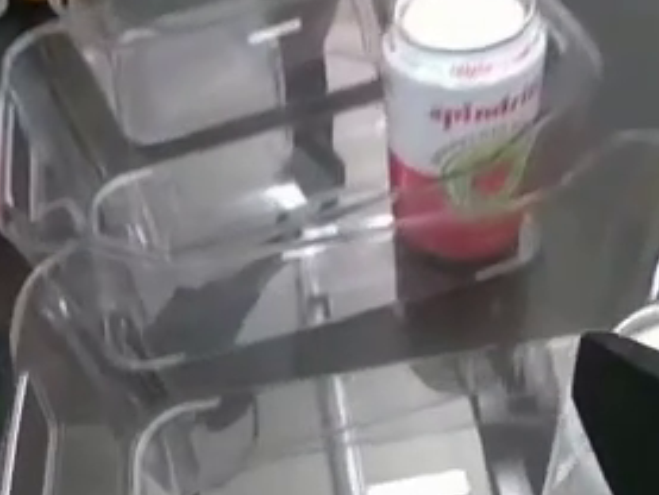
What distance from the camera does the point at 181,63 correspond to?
0.529 meters

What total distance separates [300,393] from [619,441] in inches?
10.13

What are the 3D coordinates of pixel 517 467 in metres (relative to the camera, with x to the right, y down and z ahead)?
(0.072, 0.086, 0.320)

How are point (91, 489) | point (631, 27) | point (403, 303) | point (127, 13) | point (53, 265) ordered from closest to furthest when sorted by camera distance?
point (53, 265) < point (91, 489) < point (403, 303) < point (631, 27) < point (127, 13)

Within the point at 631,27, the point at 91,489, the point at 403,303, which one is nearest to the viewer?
the point at 91,489

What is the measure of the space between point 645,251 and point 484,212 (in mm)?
68

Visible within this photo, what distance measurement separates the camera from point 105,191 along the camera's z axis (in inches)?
17.81

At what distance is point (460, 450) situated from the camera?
1.075ft

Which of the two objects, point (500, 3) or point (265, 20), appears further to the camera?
point (265, 20)

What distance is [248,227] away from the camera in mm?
421

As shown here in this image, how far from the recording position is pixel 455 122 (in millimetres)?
319

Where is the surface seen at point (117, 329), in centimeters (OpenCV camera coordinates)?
(-10.8, 4.2, 38.4)

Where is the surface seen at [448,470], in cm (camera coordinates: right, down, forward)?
(4.6, 8.9, 32.2)

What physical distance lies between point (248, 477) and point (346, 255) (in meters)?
0.125

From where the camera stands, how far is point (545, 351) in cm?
35.5

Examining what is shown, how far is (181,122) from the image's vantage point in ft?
1.599

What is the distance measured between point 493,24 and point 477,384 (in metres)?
0.151

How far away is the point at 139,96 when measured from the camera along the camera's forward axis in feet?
1.671

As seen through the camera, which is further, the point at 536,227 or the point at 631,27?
the point at 631,27

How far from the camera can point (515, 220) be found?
0.373m

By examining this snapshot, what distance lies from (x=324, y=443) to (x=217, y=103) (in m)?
0.250

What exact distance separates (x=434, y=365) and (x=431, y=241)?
60mm

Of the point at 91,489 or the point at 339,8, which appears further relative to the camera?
the point at 339,8
